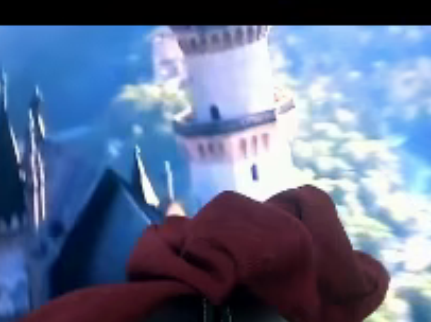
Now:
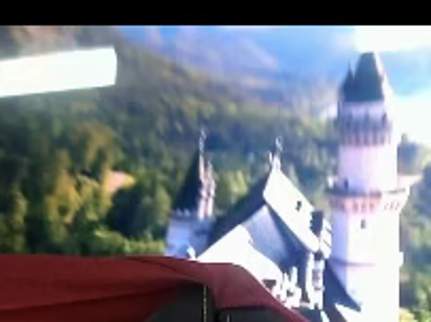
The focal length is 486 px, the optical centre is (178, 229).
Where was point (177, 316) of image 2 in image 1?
on the gripper
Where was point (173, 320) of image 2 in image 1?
on the gripper
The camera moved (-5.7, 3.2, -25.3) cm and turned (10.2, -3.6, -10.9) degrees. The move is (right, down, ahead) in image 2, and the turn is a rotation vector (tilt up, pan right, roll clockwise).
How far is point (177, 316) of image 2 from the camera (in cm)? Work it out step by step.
Same point in image 1: it moves with the camera, so can't triangulate
Depth: about 13.6 cm
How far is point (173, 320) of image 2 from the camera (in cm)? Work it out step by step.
Same point in image 1: it moves with the camera, so can't triangulate
Depth: about 13.3 cm
